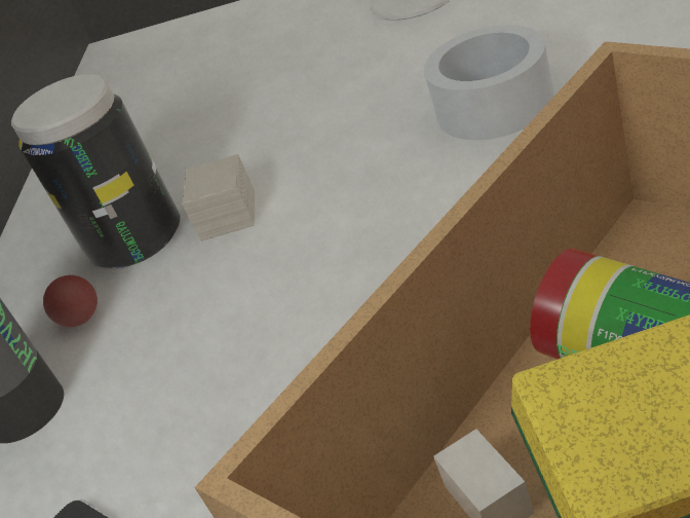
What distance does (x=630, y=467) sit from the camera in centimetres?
36.0

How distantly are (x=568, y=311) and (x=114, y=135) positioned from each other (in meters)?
0.414

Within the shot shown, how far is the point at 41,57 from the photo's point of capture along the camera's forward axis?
107.8 centimetres

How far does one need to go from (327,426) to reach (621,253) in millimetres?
264

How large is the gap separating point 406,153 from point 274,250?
142 mm

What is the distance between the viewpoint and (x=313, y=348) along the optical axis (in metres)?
0.655

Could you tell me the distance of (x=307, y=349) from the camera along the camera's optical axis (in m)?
0.656

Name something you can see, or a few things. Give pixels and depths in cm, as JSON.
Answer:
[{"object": "jar", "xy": [97, 171], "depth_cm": 74.2}, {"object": "ball", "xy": [70, 300], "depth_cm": 73.2}, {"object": "block", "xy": [219, 197], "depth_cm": 77.3}, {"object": "sponge", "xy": [673, 418], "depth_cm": 36.9}]

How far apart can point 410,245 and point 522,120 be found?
0.154 m

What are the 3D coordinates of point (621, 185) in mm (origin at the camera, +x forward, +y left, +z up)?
(650, -187, 50)

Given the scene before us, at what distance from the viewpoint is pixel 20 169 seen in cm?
97.1

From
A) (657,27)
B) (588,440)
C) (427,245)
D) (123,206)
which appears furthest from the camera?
(657,27)

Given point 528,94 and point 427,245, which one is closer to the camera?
point 427,245

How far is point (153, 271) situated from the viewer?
2.574ft

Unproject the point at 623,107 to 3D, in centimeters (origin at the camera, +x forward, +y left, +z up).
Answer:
(62.2, -18.1, 9.8)

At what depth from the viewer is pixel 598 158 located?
0.617 meters

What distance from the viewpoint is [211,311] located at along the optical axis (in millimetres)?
721

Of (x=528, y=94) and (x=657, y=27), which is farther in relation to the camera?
(x=657, y=27)
